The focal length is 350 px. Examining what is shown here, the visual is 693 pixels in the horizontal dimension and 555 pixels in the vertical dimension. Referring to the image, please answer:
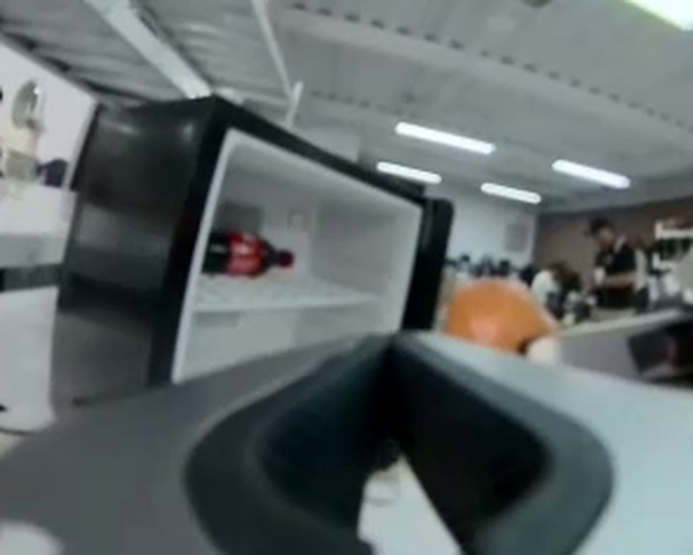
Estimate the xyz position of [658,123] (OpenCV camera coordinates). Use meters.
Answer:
(3.192, -1.336, 2.562)

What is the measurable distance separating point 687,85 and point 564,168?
82.44 inches

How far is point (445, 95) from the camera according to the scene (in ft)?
10.500

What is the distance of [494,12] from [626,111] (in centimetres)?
185.6

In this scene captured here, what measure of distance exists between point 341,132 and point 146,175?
487.3 centimetres

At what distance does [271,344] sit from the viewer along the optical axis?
2.195ft

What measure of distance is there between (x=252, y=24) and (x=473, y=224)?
478.0cm

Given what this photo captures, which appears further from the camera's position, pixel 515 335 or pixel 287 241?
pixel 287 241

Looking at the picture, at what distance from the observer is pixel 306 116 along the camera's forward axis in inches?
176.67

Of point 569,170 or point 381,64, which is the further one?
point 569,170

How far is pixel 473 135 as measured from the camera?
4.011 metres

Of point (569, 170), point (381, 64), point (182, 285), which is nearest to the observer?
point (182, 285)

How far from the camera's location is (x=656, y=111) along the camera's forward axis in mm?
2449

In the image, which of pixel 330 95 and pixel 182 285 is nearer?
pixel 182 285

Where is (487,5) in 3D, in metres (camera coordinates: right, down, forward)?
(0.949, -1.774, 1.772)

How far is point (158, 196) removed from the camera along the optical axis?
0.277 meters

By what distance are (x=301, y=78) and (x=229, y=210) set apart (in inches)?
151.58

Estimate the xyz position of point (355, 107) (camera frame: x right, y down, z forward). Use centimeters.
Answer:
(9.0, -209.0, 402.8)

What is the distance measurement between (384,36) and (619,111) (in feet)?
7.852

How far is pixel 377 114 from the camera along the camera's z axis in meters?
4.011

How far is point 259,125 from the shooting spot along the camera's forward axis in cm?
28.1

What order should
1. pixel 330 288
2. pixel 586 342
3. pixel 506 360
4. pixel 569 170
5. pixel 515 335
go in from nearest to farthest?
pixel 506 360, pixel 586 342, pixel 515 335, pixel 330 288, pixel 569 170

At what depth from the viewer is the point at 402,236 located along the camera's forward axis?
1.873 ft
